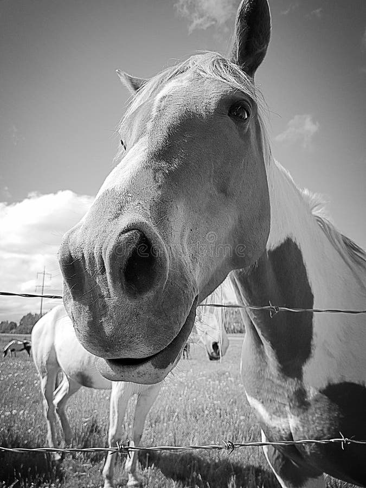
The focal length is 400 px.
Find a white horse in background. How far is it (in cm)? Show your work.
Position in the image: (85, 373)
Endpoints: (41, 390), (225, 352)
Apparent span = sqrt((225 - 41)^2 + (390 - 352)^2) = 188 px
Physical span ≈ 165.0 cm
Depth = focal length * physical span / apparent span = 400 * 165.0 / 188 = 351.1 cm
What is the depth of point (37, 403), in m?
4.034
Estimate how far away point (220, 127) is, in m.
1.226
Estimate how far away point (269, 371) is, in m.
1.648
